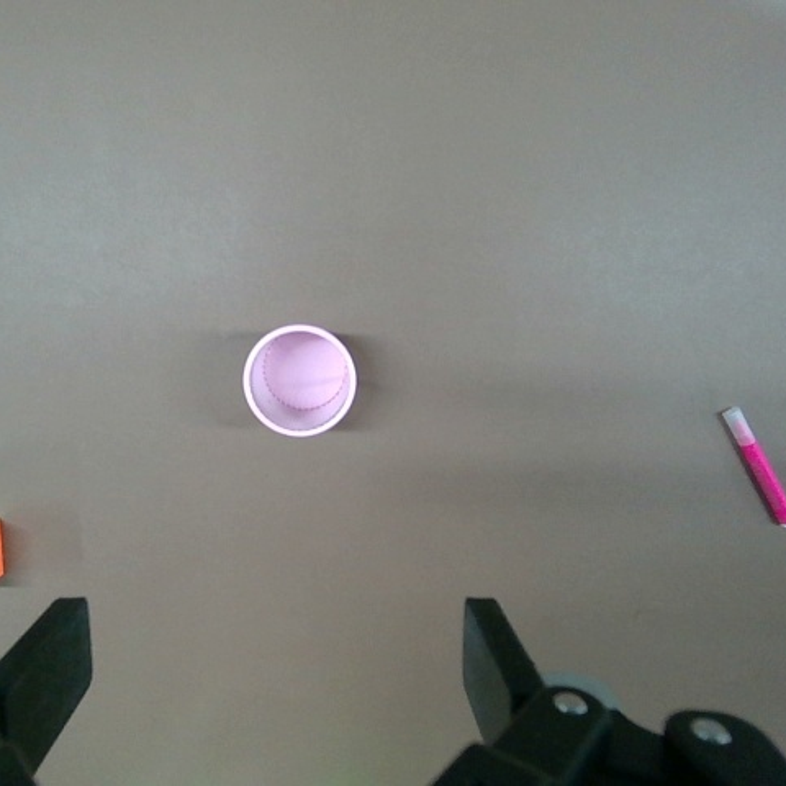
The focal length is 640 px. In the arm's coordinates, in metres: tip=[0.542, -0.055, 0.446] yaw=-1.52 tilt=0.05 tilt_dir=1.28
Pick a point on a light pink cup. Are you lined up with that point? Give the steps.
Light pink cup: pixel (300, 372)
Where the gripper would land: (327, 430)
Gap right in the image: about -0.025 m
Gap up in the image: about 0.056 m
Image right, in the arm's axes = (cos(yaw), sin(yaw)) = (cos(-1.52), sin(-1.52)) = (0.051, -0.999)
Image up, in the arm's axes = (-sin(yaw), cos(yaw)) = (0.999, 0.051)
Move = gap right * image right + gap up * image up = -0.025 * (0.051, -0.999) + 0.056 * (0.999, 0.051) = (0.055, 0.028) m
Goal = tip + move = (0.542, -0.055) + (0.055, 0.028) = (0.597, -0.027) m
Length of the move = sqrt(0.055^2 + 0.028^2) = 0.062 m
Lined up (within 0.02 m)? 0.062 >= 0.02, so no
